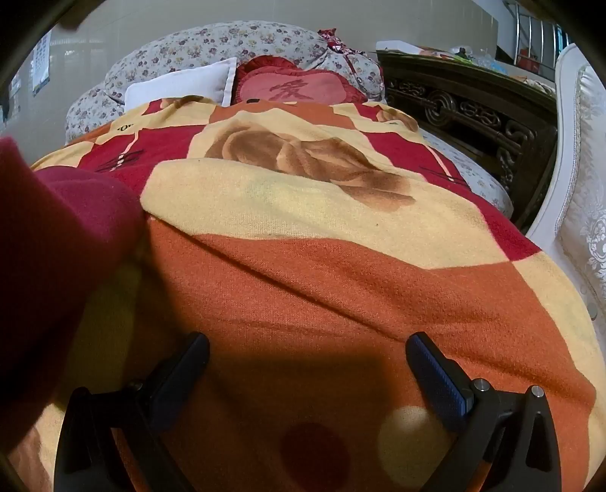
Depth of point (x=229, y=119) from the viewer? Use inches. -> 10.7 inches
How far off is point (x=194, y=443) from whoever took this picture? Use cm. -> 6.5 centimetres
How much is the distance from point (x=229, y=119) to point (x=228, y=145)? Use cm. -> 9.1 centimetres
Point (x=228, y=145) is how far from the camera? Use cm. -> 22.5 centimetres
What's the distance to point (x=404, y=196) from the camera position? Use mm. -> 174 millimetres
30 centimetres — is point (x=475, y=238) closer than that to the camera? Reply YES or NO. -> YES
